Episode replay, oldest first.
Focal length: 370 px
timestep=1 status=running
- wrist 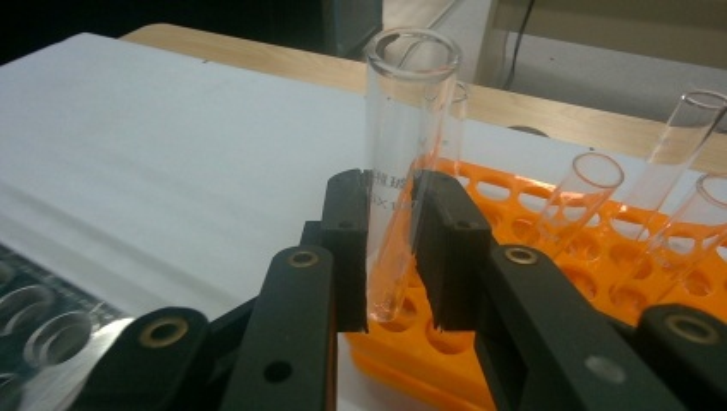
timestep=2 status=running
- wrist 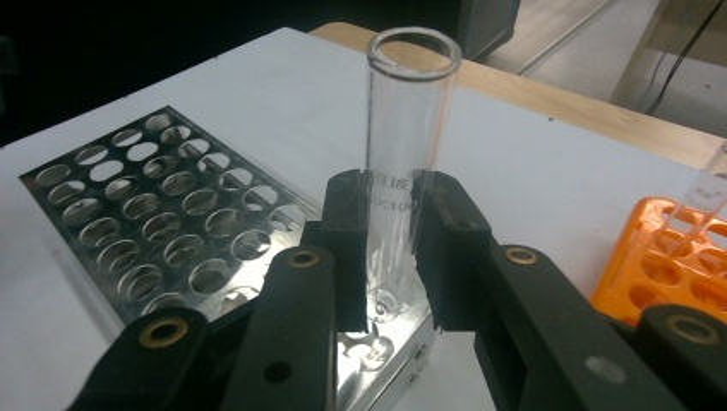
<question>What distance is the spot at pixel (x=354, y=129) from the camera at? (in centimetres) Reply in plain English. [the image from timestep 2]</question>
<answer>Around 37.2 cm.</answer>
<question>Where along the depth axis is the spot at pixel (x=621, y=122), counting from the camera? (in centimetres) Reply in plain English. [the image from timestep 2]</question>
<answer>40.0 cm.</answer>
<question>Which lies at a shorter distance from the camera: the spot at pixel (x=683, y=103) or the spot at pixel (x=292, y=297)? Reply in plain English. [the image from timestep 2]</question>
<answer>The spot at pixel (x=292, y=297), by the look of it.</answer>
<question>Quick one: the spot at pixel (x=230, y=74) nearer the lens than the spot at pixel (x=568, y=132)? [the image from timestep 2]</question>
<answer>Nope.</answer>
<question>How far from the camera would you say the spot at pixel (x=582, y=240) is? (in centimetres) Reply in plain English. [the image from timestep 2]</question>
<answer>It's about 26.8 cm away.</answer>
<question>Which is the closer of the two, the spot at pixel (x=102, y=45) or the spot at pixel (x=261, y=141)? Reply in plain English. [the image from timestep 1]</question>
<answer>The spot at pixel (x=261, y=141) is in front.</answer>
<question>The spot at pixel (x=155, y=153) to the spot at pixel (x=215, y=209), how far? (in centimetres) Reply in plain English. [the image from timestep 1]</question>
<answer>About 9.4 cm apart.</answer>
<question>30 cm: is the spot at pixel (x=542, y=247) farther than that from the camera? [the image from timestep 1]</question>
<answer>Nope.</answer>
